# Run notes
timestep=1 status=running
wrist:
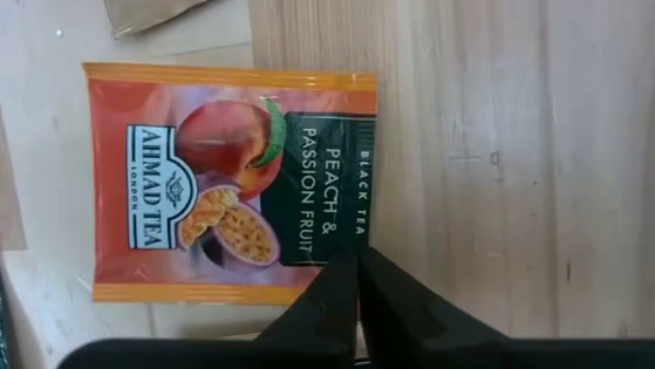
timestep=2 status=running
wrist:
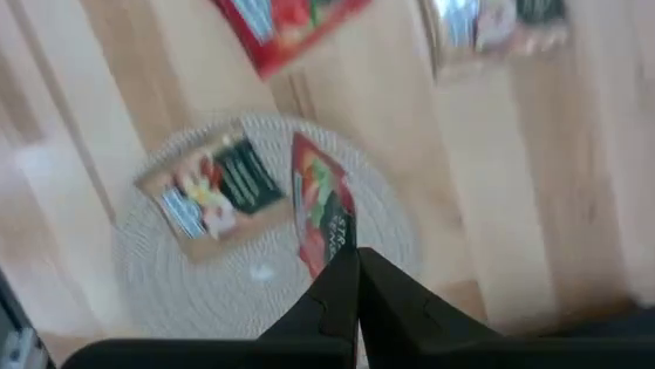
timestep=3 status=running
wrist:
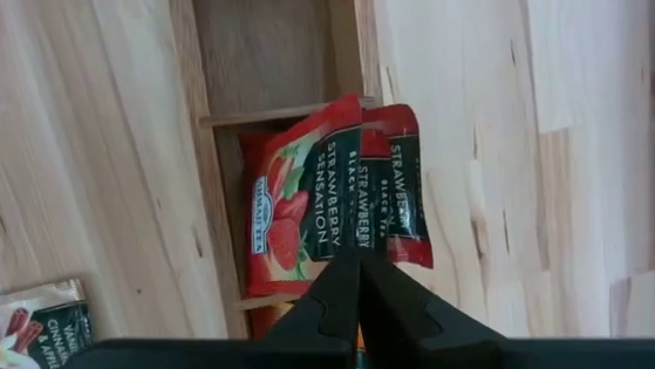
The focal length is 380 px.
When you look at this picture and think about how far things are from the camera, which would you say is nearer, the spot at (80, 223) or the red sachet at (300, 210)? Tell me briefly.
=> The red sachet at (300, 210) is closest.
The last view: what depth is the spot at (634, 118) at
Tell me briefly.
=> 25.5 centimetres.
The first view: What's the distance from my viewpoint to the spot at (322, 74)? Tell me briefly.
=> The spot at (322, 74) sits about 9.8 centimetres away.
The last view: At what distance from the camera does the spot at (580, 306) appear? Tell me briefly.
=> That's 26.5 centimetres.
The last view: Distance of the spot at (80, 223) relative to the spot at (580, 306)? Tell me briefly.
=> roughly 31.6 centimetres
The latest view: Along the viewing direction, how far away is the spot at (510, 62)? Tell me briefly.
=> The depth is 22.8 centimetres.
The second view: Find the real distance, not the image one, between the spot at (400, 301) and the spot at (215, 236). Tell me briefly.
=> 18.6 centimetres
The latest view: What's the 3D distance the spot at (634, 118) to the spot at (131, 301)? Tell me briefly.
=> They're about 32.8 centimetres apart.
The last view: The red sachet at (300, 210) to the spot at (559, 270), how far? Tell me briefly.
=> Estimated: 20.9 centimetres.
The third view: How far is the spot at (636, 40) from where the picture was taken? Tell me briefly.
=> It's 24.7 centimetres away.
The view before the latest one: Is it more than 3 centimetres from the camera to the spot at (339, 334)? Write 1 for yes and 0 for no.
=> 1
